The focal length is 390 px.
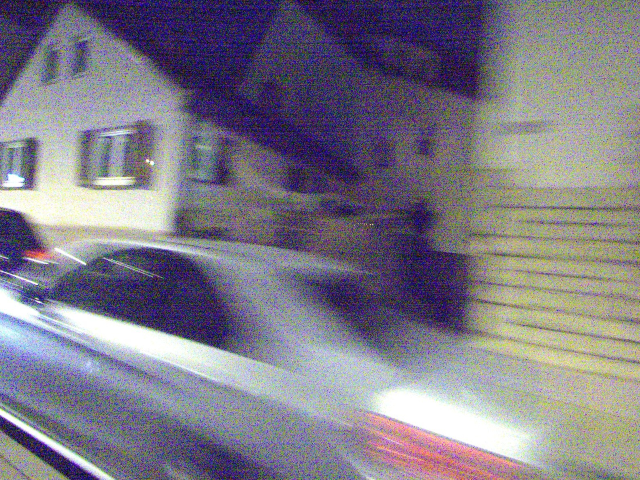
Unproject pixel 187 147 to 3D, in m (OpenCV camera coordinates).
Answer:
(-2.74, -1.84, 8.03)

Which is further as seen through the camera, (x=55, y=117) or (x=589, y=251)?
(x=55, y=117)

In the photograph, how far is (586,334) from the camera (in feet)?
15.0

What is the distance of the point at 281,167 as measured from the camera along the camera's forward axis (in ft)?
36.5

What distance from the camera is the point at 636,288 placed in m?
4.37

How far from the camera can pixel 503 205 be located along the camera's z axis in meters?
5.02

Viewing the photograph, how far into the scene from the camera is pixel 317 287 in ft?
6.80

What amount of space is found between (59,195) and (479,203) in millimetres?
16172

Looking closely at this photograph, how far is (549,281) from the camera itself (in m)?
4.74

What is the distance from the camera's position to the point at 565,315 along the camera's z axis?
4.66 m

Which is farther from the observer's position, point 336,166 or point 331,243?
point 336,166

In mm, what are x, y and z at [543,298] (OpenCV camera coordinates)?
(2605, 656, 4765)

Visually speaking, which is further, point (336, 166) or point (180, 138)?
point (336, 166)

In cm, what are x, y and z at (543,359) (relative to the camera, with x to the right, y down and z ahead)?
(258, 134, 471)

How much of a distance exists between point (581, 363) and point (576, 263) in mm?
1079

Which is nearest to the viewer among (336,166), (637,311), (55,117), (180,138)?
(637,311)

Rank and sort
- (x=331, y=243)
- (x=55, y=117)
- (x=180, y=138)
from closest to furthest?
(x=331, y=243), (x=180, y=138), (x=55, y=117)

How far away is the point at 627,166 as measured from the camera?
178 inches

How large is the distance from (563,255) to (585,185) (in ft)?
2.61

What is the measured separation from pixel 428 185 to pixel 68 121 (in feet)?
42.9

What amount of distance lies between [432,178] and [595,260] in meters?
12.8

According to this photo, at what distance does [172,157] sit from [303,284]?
6.75 metres

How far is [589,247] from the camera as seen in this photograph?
459 cm
